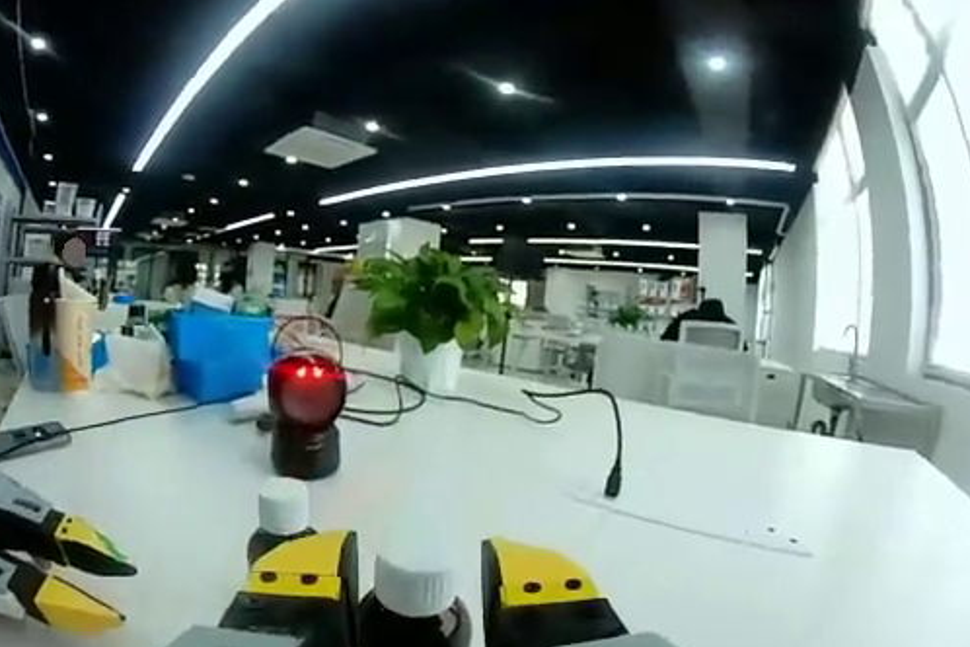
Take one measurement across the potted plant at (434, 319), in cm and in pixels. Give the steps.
True size ≈ 28.6 cm
Edges: (373, 333), (504, 303)
Apparent size = √((504 - 373)² + (333 - 303)²) = 134 px
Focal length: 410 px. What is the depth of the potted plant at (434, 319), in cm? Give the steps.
Depth = focal length · true size / apparent size = 410 · 28.6 / 134 = 87.5 cm
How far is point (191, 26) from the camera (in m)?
1.954
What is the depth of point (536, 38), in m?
2.225
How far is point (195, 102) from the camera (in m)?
3.028
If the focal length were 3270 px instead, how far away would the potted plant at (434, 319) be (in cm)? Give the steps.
Depth = focal length · true size / apparent size = 3270 · 28.6 / 134 = 697.9 cm
